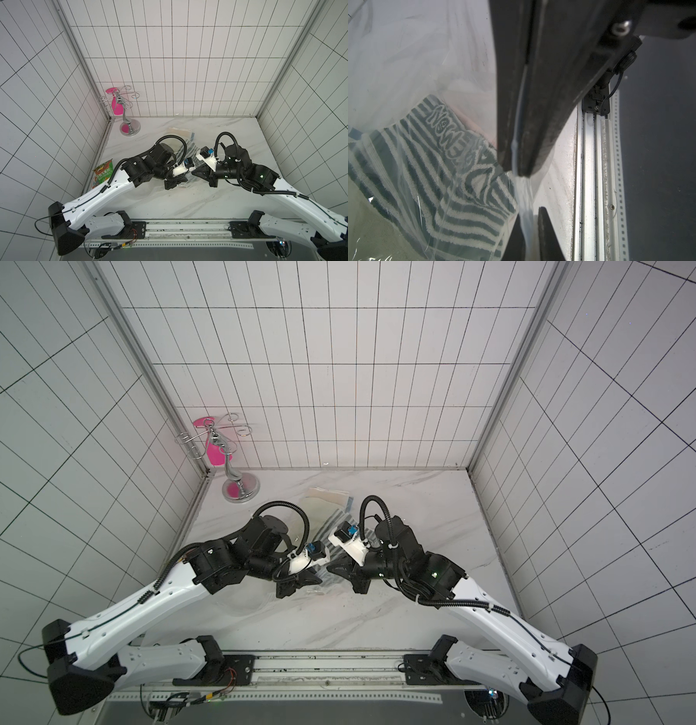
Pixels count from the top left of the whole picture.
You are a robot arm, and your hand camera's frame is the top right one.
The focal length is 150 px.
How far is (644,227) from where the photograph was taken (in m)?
0.293

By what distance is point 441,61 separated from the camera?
1.321 feet

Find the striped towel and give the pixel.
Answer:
(446, 180)

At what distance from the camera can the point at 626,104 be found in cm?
38.6

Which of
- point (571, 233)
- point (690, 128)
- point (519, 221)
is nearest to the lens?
point (519, 221)

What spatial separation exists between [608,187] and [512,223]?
0.713 feet

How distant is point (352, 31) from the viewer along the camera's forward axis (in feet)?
1.388

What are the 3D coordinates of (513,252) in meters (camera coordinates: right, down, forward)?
(-0.003, 0.048, 0.061)

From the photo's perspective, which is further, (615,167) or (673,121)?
(673,121)

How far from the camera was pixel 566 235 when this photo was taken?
284 mm

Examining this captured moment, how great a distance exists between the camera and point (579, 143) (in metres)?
0.348

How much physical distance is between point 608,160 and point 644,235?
0.149 meters

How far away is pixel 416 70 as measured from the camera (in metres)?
0.389

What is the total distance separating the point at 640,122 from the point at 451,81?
500 millimetres

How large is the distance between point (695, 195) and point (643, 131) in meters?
0.164

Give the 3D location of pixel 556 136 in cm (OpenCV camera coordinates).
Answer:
(1.5, 0.2, 6.1)

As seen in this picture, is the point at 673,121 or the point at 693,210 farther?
the point at 673,121

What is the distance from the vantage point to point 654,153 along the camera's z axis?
344mm
